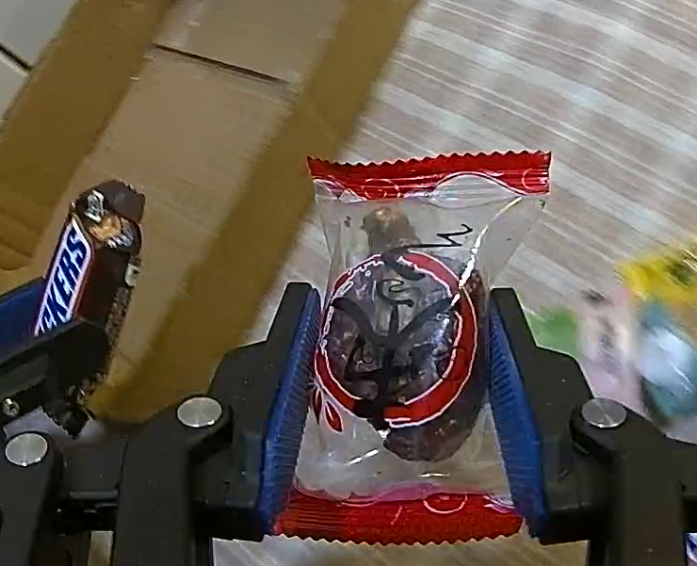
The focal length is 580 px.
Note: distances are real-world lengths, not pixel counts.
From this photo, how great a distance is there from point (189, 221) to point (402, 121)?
116 mm

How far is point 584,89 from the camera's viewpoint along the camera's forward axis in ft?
0.748

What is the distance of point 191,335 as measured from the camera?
223mm

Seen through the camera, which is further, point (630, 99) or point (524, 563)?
point (630, 99)

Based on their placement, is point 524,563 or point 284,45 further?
point 284,45

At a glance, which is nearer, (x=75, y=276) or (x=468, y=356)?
(x=468, y=356)

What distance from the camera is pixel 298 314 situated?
4.28 inches

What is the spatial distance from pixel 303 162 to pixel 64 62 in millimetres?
169

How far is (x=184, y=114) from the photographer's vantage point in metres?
0.301

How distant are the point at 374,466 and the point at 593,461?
1.78 inches

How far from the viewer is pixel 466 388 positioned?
0.339 ft

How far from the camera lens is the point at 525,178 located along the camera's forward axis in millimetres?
115

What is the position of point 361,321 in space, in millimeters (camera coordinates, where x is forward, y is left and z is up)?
(107, -2, -7)

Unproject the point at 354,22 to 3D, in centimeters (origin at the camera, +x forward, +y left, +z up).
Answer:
(22.3, -0.2, 10.7)

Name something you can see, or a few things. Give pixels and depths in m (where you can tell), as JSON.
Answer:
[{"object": "clear red-edged snack packet", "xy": [409, 334]}, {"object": "box", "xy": [239, 89], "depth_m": 0.290}]

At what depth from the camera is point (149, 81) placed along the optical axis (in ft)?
1.045

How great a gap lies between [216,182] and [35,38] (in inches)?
6.08

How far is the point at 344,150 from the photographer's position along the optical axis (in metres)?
0.266
